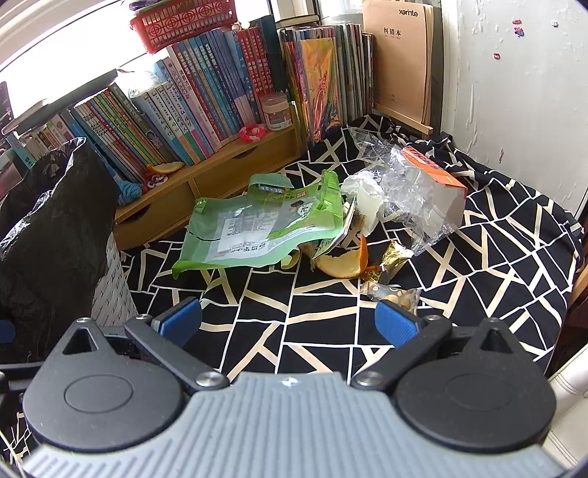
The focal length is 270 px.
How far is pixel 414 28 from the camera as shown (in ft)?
1.17

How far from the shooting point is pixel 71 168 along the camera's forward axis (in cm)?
17.3

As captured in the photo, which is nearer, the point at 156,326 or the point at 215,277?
the point at 156,326

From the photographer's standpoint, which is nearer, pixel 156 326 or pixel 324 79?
pixel 156 326

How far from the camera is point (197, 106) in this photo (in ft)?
1.41

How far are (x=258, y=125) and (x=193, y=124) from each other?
0.454 ft

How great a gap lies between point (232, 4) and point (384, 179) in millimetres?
428

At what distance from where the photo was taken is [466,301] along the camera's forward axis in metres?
0.28

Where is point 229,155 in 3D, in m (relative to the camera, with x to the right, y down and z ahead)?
(-0.113, -0.147, 0.479)

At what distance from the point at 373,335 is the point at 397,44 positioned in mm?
521

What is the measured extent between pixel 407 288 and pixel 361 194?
0.14 meters

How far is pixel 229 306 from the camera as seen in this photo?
340 mm

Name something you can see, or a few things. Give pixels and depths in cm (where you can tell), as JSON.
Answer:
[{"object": "gold wrapper", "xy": [395, 257], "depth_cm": 32.0}, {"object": "wooden shelf", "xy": [206, 177], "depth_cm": 48.2}, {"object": "black patterned cloth", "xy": [323, 331], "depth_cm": 29.4}, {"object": "orange peel", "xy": [342, 263], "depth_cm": 35.1}, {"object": "small jar", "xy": [276, 110], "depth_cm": 47.9}, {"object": "white wall", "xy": [515, 92]}]

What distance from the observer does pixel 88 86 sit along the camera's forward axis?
309mm

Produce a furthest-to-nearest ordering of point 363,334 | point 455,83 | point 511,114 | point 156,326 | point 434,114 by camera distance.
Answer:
point 434,114
point 455,83
point 511,114
point 363,334
point 156,326

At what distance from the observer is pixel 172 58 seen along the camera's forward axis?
1.171ft

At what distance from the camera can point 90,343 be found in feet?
0.20

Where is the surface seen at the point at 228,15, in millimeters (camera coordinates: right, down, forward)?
(-117, -407, 375)
